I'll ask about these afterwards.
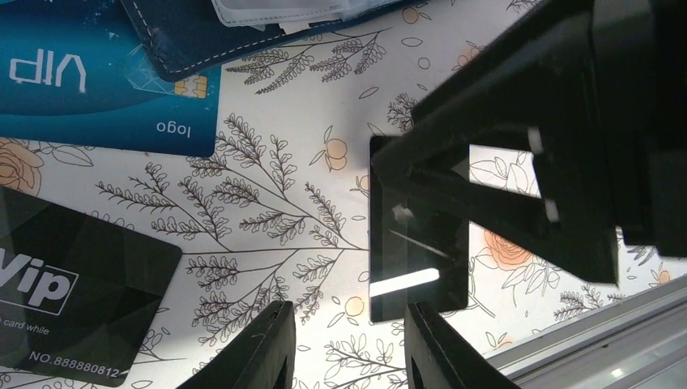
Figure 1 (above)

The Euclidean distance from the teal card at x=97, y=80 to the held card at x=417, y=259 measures 0.15 metres.
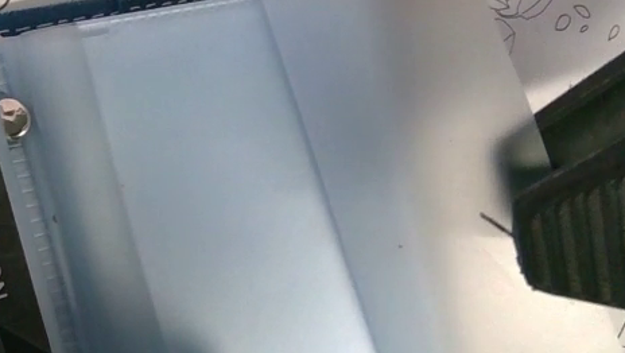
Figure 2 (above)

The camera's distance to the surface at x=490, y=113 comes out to 0.10 metres.
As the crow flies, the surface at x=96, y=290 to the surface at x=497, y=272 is 0.07 metres.
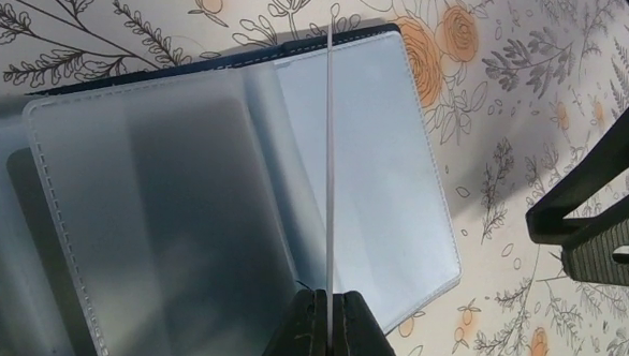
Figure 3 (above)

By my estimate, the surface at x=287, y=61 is 0.13 metres from the camera.
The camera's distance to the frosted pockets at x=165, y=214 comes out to 0.10 metres.
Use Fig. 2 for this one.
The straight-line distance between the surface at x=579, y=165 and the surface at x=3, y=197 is 0.08 metres.
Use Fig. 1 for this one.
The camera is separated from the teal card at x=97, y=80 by 0.12 metres.
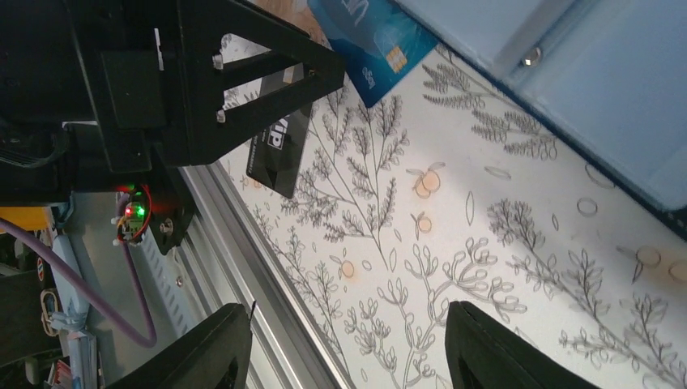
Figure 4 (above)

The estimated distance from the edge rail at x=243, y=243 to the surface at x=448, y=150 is 0.17 metres.
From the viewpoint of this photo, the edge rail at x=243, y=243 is 0.26 metres away.
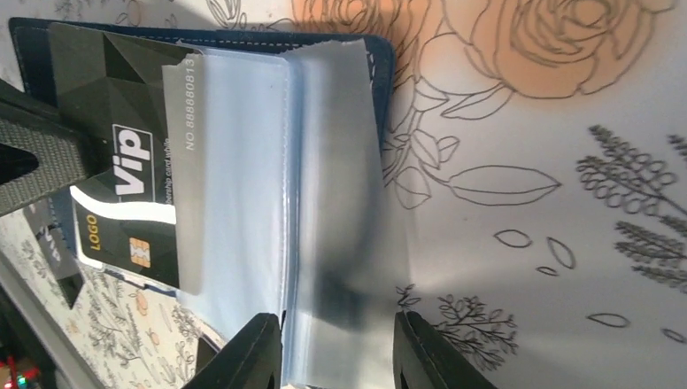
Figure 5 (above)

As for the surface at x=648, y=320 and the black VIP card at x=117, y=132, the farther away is the black VIP card at x=117, y=132.
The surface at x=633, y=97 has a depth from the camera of 0.06 metres.
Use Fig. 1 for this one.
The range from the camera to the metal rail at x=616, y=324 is 0.22 metres.
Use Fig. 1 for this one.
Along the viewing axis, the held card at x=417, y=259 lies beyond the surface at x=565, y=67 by 0.10 metres.
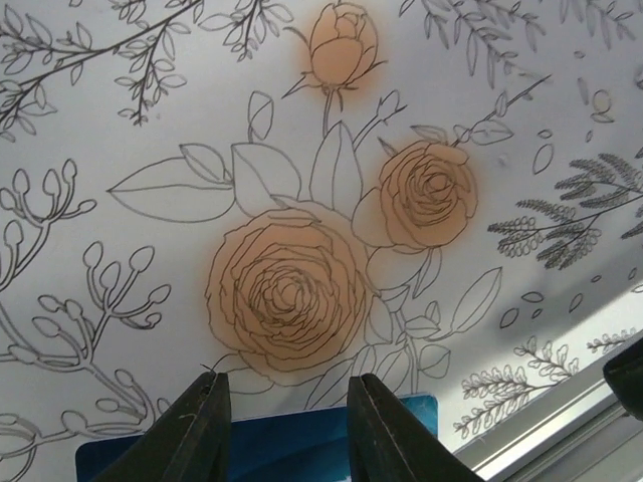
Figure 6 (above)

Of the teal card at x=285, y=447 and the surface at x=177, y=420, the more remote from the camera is the teal card at x=285, y=447.
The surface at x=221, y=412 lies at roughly 0.09 metres from the camera.
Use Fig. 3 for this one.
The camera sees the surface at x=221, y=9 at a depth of 0.13 metres.
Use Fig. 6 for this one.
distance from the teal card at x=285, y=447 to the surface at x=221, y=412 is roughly 0.02 metres
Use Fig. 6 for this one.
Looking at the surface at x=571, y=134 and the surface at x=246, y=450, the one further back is the surface at x=571, y=134.
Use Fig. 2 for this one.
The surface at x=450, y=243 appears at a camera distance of 0.11 metres.
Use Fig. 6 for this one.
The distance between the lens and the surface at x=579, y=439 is 0.13 metres.
